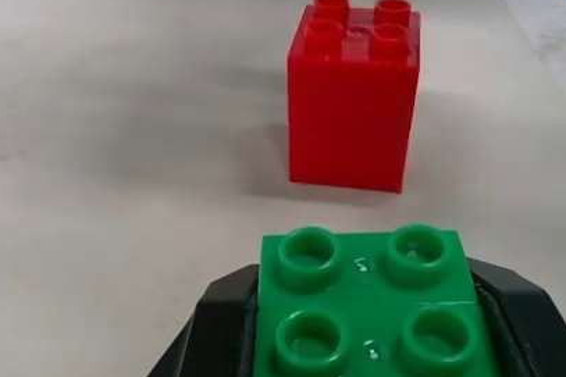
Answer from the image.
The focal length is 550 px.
What does the red cube seen at (353, 95) measure lengthwise? Report lengths in millimetres. Leave out the unit. 48
What does the red cube seen at (353, 95) measure across? Report lengths in millimetres. Leave out the unit. 31
quick check: the green cube seen at (374, 349) or the red cube seen at (353, 95) closer to cam? green cube
